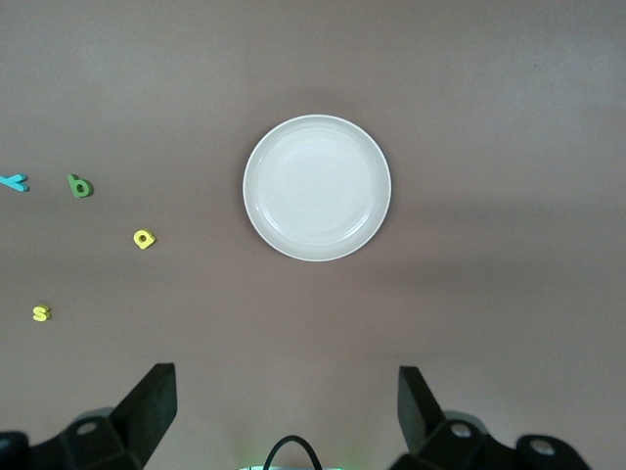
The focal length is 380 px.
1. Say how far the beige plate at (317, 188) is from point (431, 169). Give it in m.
Just about 0.161 m.
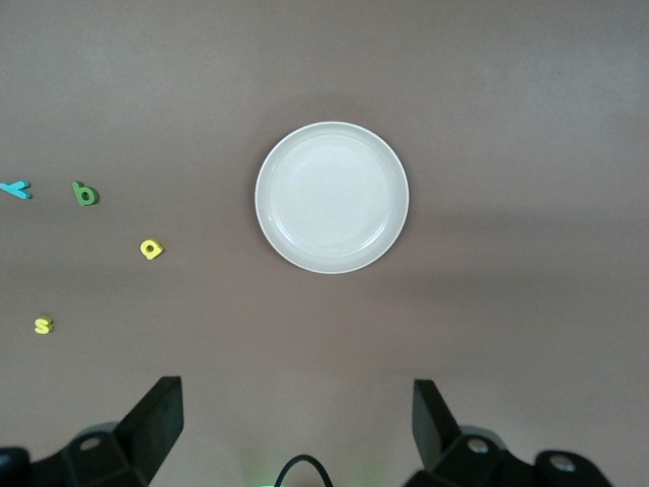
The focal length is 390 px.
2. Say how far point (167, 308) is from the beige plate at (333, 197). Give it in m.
Just about 0.294 m.
